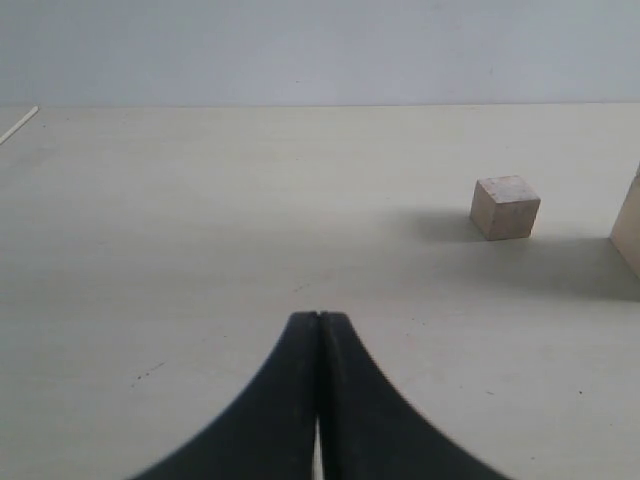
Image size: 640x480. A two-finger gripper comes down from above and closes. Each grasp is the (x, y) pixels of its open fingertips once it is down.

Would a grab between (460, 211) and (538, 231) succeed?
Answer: Yes

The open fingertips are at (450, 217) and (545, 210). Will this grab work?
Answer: Yes

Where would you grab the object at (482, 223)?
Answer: [[456, 222], [545, 213]]

